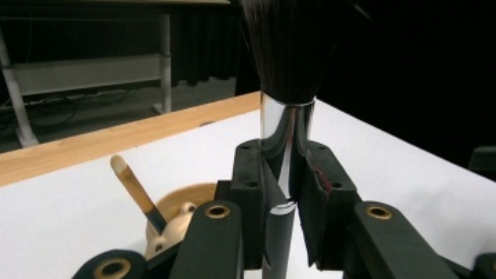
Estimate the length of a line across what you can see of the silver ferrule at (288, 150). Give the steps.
Actual size ≈ 1.4 cm
Edges: (260, 146), (305, 153)
Apparent size = √((305 − 260)² + (153 − 146)²) = 46 px
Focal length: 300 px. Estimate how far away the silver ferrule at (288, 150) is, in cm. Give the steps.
Distance from the camera = focal length × actual size / apparent size = 300 × 1.4 / 46 = 9.1 cm
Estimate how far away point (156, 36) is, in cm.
168.7
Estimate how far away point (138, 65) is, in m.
1.673
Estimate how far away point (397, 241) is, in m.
0.061
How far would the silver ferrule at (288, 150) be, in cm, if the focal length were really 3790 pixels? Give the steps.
Distance from the camera = focal length × actual size / apparent size = 3790 × 1.4 / 46 = 115.3 cm
